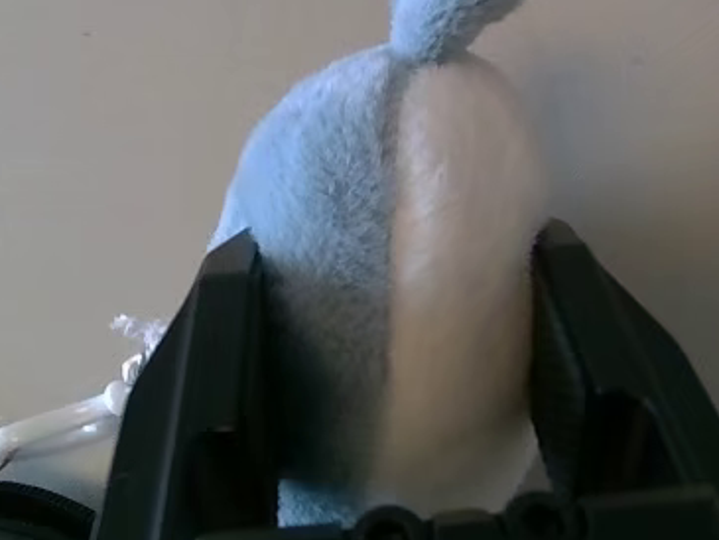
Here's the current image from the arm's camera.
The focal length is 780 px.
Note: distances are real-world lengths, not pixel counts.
**Quick check: how far is the spot at pixel (x=341, y=188) from the spot at pixel (x=517, y=302)?**
about 3 cm

**Is the blue-and-white plush @ (x=408, y=257) more distant from the camera than 20 cm?**
no

**So how far away from us is the spot at pixel (x=229, y=343) in this picture?**
about 10 cm

